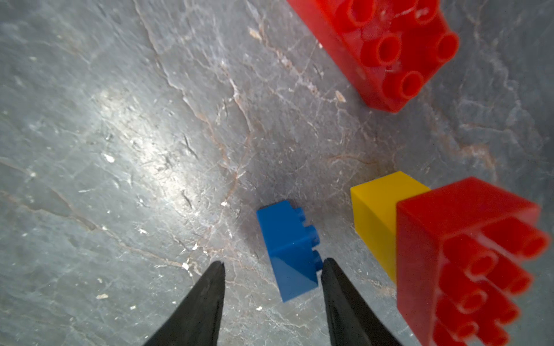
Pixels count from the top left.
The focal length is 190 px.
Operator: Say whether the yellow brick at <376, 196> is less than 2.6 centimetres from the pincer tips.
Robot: nope
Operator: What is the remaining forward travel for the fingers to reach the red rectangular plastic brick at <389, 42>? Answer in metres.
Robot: 0.018 metres
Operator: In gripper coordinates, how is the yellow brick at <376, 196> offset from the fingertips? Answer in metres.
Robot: right: 0.054 metres; up: 0.029 metres; forward: 0.023 metres
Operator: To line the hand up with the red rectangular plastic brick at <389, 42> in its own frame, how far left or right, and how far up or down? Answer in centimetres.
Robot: right: 4.1 centimetres; up: 9.4 centimetres
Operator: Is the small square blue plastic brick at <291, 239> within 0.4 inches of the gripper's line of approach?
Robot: nope
